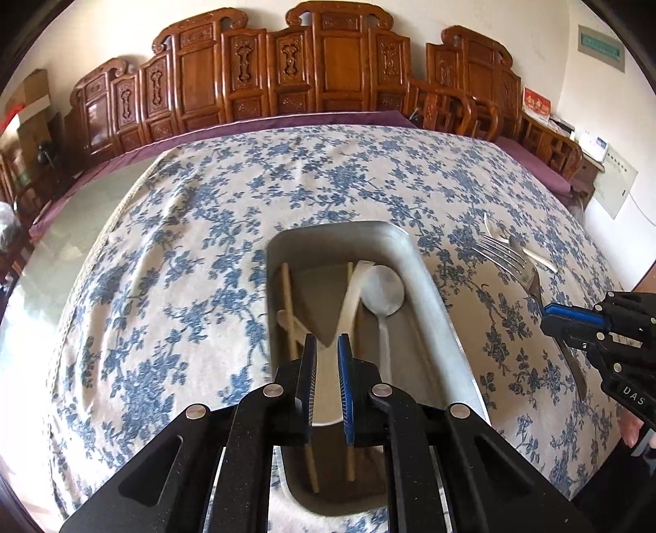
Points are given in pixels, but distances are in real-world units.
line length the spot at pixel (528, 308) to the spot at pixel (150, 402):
398 mm
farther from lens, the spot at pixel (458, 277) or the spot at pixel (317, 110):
the spot at pixel (317, 110)
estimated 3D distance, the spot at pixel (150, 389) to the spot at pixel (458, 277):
326 mm
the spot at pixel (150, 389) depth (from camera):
167 mm
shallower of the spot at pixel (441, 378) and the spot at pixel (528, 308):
the spot at pixel (441, 378)
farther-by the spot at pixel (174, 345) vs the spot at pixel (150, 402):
37 mm
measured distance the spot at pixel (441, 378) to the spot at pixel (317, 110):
1236 mm
